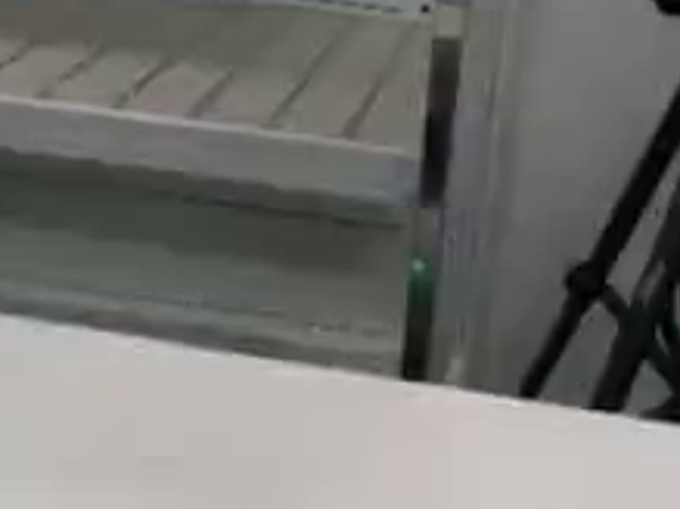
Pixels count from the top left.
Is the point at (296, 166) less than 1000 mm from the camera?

yes

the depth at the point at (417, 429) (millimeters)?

332

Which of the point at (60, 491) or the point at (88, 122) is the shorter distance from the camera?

point at (60, 491)

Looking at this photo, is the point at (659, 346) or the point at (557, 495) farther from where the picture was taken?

point at (659, 346)

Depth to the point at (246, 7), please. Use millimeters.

1047

